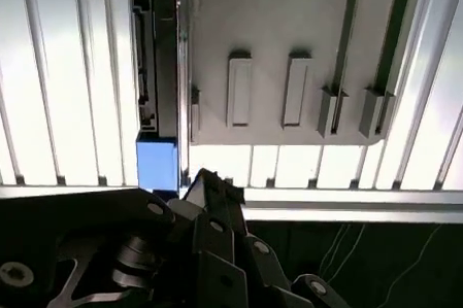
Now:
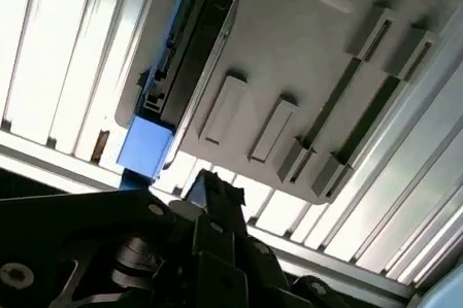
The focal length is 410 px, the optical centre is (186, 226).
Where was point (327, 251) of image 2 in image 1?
[404, 186]
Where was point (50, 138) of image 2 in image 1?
[100, 177]
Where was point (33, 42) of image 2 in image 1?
[55, 102]
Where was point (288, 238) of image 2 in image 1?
[355, 188]
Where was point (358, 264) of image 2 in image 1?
[445, 187]
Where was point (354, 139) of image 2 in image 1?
[385, 65]
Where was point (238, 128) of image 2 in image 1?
[261, 102]
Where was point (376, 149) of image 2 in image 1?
[417, 64]
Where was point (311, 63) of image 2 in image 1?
[309, 10]
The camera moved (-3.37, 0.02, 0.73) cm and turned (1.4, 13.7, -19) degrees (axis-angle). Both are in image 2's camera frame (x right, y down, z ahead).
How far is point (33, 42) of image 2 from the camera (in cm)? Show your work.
Match in image 1: (55, 102)
Lens distortion: small
Without the rotation = (55, 102) rotated by (-1.4, -13.7, 19) degrees = (-7, 45)
Parallax in x = -7 - 33 = -40 px
Pixels from centre = -7 - 186 = -193 px
Depth = (focal length * move right - pixels from centre * move ahead) / parallax = (410 * (-3.37) - (-193) * 0.73) / (-40) = (-1381.7 - (-140.89)) / (-40) = -1240.81 / (-40) = 31.0 cm
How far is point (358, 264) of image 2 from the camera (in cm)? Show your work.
Match in image 1: (445, 187)
Lens distortion: small
Without the rotation = (445, 187) rotated by (-1.4, -13.7, 19) degrees = (323, 263)
Parallax in x = 323 - 358 = -35 px
Pixels from centre = 323 - 186 = 137 px
Depth = (focal length * move right - pixels from centre * move ahead) / parallax = (410 * (-3.37) - 137 * 0.73) / (-35) = (-1381.7 - 100.01) / (-35) = -1481.71 / (-35) = 42.3 cm
